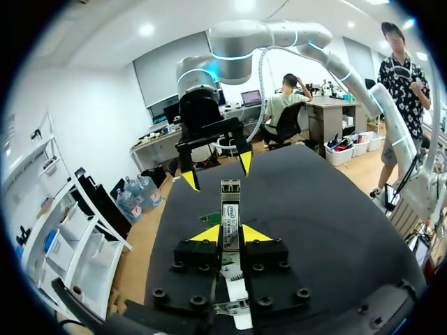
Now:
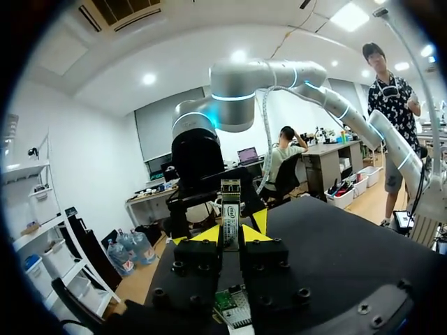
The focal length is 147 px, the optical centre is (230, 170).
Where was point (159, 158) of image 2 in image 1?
[161, 102]
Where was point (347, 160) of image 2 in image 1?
[351, 118]
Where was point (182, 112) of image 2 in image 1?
[185, 68]
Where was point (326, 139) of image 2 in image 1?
[333, 93]
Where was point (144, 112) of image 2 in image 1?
[144, 60]
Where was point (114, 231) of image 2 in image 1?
[122, 180]
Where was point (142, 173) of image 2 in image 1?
[145, 118]
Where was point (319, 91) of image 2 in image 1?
[322, 52]
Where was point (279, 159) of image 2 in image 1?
[282, 105]
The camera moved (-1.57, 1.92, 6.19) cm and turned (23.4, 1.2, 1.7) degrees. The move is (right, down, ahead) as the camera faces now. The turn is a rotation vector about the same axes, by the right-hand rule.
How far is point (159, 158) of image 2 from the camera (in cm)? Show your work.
In image 1: (161, 102)
Lens distortion: too large to triangulate
Estimated depth: about 311.3 cm
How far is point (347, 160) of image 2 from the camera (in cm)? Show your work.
In image 1: (351, 118)
Lens distortion: too large to triangulate
Estimated depth: about 172.4 cm
